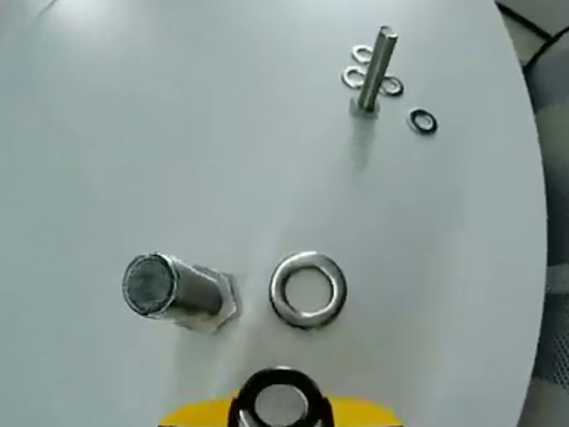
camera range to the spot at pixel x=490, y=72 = 20.4cm
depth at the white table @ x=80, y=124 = 19.0cm
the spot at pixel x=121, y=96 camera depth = 19.6cm
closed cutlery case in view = no
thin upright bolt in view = yes
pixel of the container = container not found
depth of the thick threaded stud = 7.9cm
